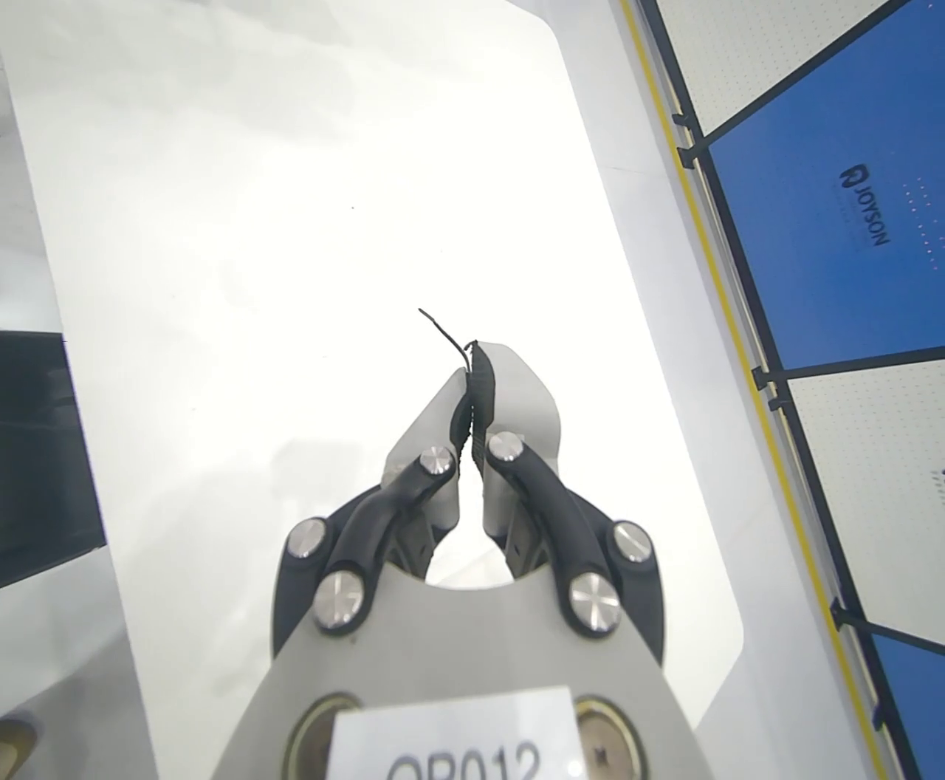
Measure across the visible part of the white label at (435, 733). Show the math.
True span ~ 3.4 cm
Opposite edges: (333, 733), (577, 733)
Apparent span = 577 - 333 = 244 px
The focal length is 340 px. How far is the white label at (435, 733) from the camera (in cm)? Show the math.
Depth = focal length * true span / apparent span = 340 * 3.4 / 244 = 4.7 cm
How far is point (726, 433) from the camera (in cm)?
168.1
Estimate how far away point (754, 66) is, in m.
1.682
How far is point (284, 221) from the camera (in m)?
0.268
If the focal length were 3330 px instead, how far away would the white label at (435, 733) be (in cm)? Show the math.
Depth = focal length * true span / apparent span = 3330 * 3.4 / 244 = 46.4 cm
